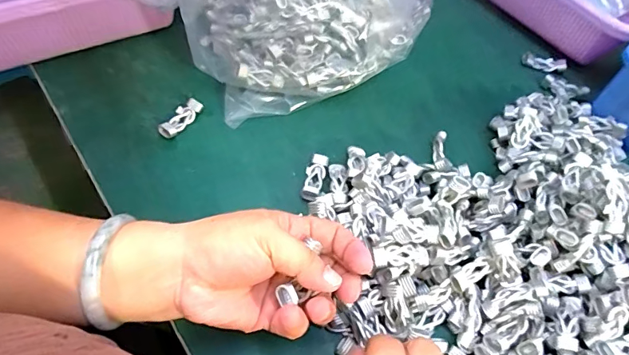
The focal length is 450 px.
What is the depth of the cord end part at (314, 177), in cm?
38.7
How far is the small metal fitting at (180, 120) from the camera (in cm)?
40.6
